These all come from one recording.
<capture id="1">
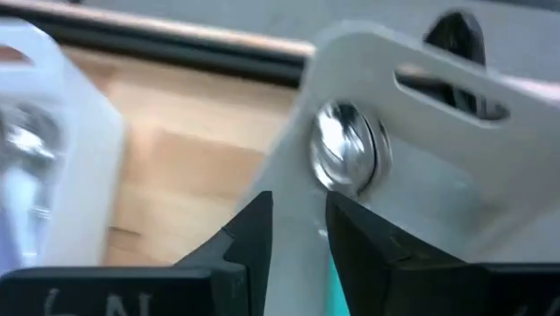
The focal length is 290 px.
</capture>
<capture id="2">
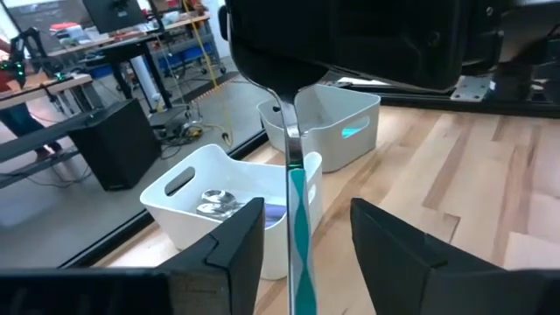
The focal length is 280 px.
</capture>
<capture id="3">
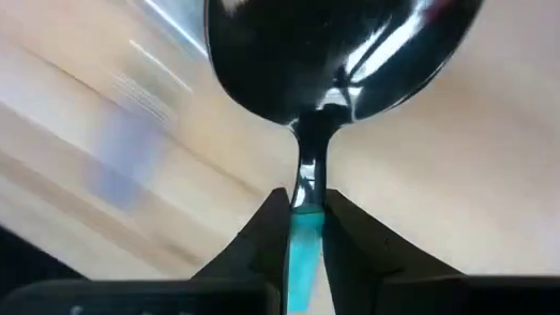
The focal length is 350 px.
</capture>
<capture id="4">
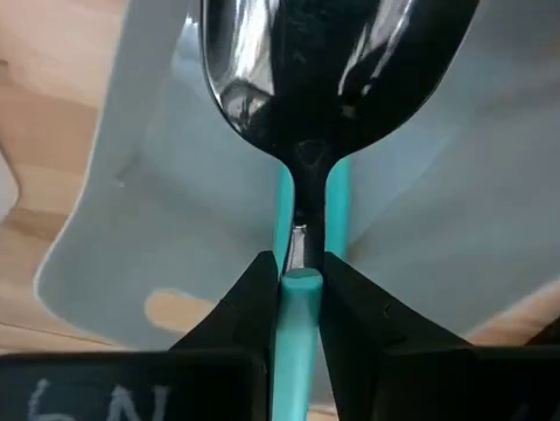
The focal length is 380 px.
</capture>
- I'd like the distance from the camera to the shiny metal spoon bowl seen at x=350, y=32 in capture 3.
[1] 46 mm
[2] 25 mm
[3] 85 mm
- [3]
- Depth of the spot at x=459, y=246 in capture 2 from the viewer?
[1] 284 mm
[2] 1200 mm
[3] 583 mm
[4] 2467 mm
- [1]
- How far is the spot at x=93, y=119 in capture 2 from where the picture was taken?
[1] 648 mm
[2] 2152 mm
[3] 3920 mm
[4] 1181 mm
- [2]
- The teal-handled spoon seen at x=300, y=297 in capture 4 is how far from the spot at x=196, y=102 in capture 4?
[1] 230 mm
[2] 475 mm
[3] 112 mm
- [3]
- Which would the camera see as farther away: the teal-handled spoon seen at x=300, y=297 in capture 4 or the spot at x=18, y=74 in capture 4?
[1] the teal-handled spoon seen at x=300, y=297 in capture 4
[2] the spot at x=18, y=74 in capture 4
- [2]
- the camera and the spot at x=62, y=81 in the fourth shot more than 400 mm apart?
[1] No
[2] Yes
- [1]
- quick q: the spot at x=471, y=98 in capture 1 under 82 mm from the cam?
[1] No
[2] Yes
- [1]
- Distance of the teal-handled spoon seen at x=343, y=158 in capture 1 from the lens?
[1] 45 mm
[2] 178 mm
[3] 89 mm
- [2]
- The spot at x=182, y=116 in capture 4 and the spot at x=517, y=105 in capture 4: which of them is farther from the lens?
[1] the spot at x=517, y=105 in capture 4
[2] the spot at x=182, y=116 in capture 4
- [2]
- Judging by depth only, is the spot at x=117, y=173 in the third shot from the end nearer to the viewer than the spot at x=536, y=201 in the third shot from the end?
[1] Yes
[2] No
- [2]
